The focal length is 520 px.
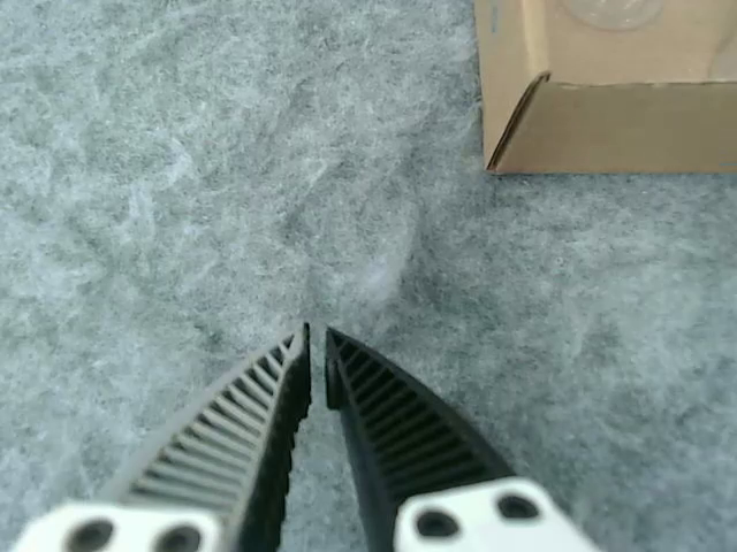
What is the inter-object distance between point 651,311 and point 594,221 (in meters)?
0.030

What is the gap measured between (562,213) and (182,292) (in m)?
0.115

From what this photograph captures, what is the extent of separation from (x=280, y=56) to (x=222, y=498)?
0.466 ft

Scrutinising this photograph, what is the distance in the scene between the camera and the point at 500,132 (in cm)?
13.8

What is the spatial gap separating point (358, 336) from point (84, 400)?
8.0 cm

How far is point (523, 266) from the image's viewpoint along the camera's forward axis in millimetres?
151

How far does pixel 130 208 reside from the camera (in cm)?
16.2

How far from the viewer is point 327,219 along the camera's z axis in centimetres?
15.7

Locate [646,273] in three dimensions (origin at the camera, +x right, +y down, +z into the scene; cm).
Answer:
(7.9, -0.2, 14.8)

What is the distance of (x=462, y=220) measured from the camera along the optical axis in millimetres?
155

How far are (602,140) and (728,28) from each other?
0.078m

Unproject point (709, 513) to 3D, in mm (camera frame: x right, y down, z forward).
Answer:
(88, 59, 132)

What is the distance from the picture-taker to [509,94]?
131 millimetres

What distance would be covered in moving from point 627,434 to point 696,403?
0.067ft

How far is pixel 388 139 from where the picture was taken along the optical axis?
0.163 meters

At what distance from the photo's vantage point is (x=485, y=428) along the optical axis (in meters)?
0.140

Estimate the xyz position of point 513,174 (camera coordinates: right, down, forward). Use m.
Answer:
(0.044, -0.032, 0.158)

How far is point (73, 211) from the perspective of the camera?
16.3cm
